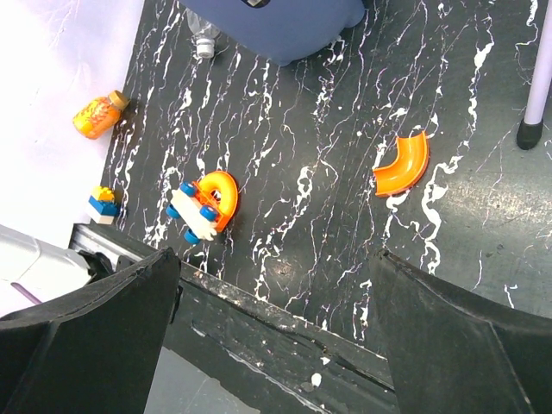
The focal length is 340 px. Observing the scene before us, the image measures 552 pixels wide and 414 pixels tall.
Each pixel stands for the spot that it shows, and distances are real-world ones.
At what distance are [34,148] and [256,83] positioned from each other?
51.4 centimetres

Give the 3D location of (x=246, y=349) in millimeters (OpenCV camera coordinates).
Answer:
(-45, 207, 501)

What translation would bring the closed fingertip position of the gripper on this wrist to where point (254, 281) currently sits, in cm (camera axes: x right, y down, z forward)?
(-3.1, 8.6, 35.5)

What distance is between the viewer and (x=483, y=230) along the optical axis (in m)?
0.348

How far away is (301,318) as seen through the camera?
0.454 metres

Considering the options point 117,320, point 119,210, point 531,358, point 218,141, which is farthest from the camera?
point 119,210

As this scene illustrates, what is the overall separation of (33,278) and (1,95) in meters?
0.426

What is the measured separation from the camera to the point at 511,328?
5.8 cm

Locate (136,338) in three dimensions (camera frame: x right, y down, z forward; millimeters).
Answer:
(-45, 42, 109)

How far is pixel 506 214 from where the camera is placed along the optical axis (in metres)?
0.338

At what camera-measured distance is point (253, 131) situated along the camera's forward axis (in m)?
0.539

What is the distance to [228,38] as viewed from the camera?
1.953 ft

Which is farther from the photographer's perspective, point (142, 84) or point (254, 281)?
point (142, 84)

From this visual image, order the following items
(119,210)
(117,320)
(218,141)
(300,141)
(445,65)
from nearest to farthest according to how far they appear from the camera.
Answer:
(117,320), (445,65), (300,141), (218,141), (119,210)

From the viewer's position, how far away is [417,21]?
0.411 metres

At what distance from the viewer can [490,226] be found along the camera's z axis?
13.57 inches

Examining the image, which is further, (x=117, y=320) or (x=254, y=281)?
(x=254, y=281)

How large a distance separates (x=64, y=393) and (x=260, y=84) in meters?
0.527

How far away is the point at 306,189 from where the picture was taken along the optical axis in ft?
1.548

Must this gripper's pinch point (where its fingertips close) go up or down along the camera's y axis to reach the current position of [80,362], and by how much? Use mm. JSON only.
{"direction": "down", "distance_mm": 17}

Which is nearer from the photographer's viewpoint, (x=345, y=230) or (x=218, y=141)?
(x=345, y=230)

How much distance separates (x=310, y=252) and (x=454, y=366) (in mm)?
386

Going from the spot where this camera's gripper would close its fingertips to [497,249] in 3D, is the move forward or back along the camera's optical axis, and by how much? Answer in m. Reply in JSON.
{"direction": "forward", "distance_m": 0.190}

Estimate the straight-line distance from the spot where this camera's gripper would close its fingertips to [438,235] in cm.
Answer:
28.6

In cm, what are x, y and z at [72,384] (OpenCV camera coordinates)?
(-4.7, 4.0, 7.8)

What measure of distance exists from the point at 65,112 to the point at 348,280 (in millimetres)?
704

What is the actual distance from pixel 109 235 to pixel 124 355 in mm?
718
